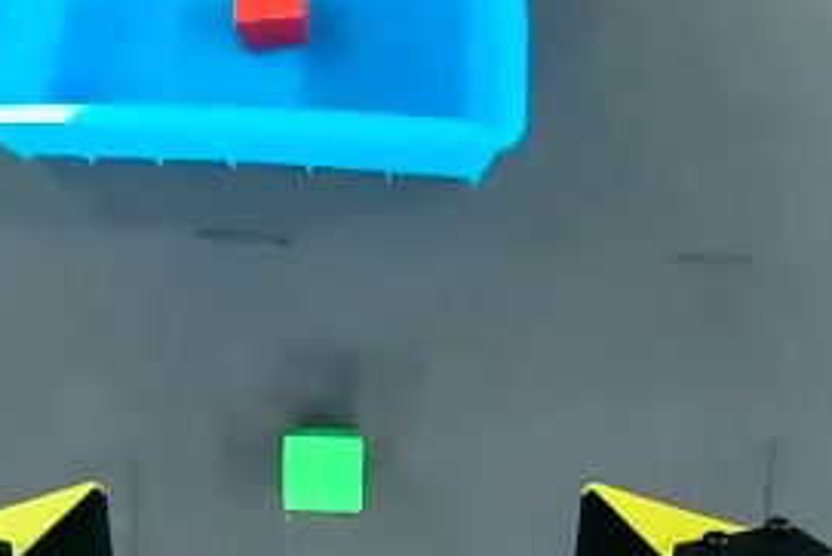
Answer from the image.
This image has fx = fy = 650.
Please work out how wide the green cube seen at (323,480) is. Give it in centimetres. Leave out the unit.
3.0
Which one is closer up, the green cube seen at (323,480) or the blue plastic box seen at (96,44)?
green cube
